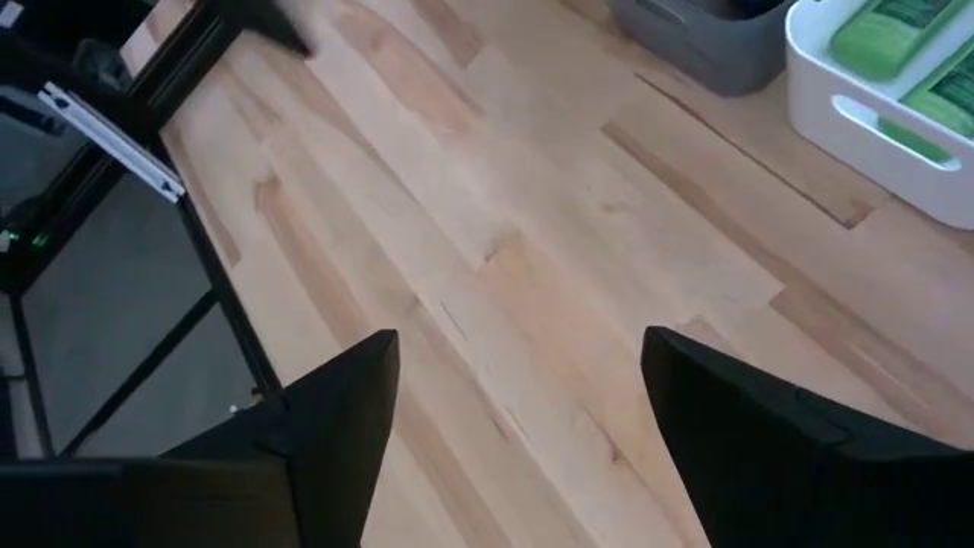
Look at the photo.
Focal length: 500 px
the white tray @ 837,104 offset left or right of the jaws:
15.9 centimetres right
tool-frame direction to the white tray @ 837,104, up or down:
up
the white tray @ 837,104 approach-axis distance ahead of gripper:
15.5 centimetres
